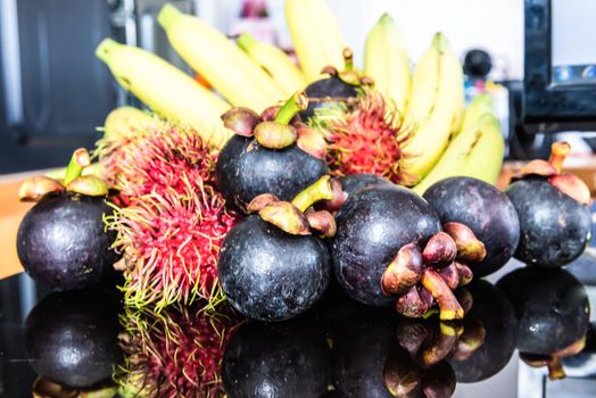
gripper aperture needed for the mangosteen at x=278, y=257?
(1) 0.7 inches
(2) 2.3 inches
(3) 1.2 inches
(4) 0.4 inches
2
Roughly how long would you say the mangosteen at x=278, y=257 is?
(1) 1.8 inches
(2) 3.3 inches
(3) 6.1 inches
2
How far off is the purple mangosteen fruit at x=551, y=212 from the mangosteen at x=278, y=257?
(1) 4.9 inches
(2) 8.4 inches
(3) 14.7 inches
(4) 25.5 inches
2
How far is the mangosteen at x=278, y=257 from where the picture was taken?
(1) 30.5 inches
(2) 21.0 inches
2
